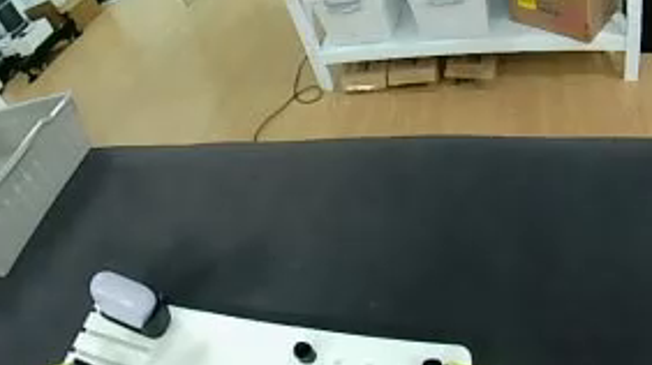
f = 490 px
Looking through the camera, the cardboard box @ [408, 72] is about 1.661 m away.
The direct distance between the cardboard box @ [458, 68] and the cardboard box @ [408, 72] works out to 0.185 m.
